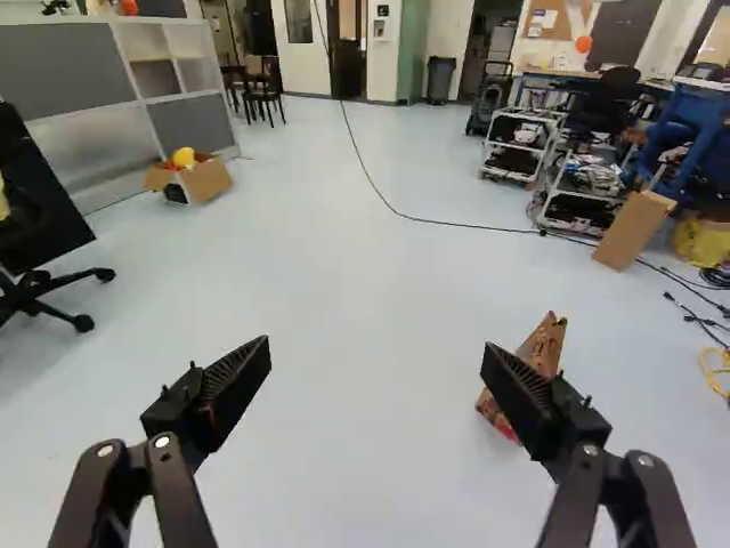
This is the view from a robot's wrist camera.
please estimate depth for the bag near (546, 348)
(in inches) 34.3 in
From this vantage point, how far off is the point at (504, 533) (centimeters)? 74.4 cm
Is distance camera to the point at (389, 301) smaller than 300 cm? yes
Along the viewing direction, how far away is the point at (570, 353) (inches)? 47.5 in
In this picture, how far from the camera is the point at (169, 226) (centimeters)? 189.6 cm
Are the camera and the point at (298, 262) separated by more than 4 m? no
